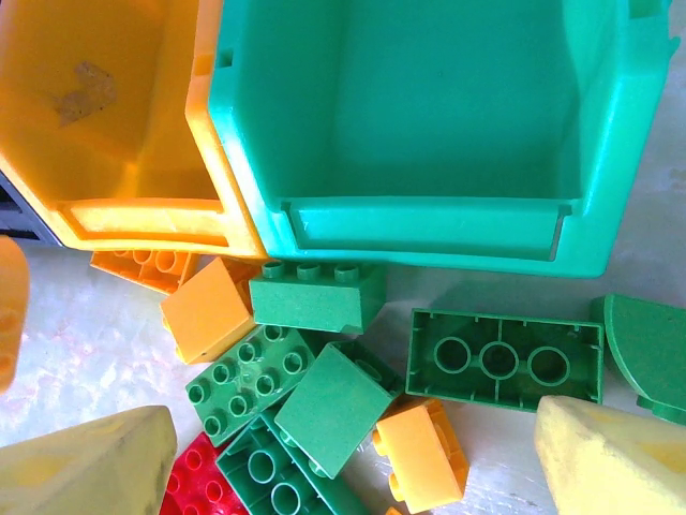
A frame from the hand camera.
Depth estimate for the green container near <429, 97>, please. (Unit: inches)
I'd estimate 7.4 inches.
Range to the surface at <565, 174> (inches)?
Depth: 6.0 inches.
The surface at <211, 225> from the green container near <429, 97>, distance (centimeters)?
Straight line: 11.1 centimeters.
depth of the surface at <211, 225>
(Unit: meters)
Depth: 0.171 meters.
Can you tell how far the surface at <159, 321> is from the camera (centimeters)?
The surface at <159, 321> sits about 22.8 centimeters away.
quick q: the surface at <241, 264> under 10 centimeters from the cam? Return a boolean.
false
